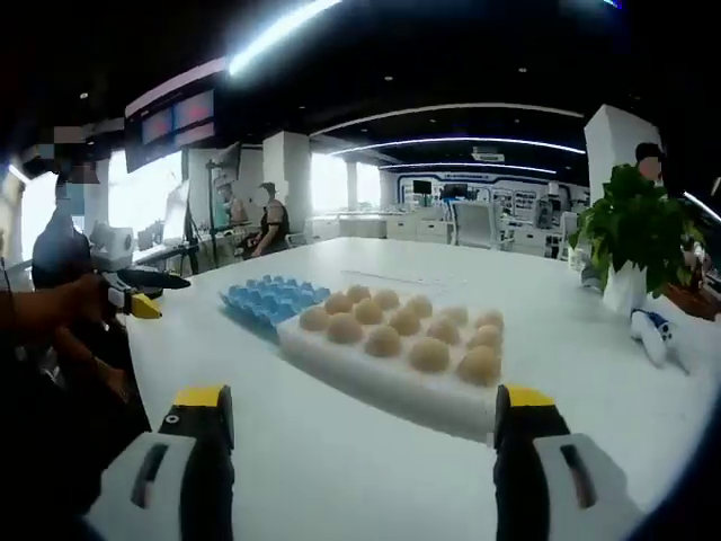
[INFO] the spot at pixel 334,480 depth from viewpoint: 127 millimeters
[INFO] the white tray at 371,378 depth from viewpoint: 221 millimeters
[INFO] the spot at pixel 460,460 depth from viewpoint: 135 millimeters
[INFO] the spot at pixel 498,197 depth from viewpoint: 5719 millimeters
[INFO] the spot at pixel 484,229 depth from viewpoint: 1825 millimeters
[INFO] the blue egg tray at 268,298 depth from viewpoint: 385 millimeters
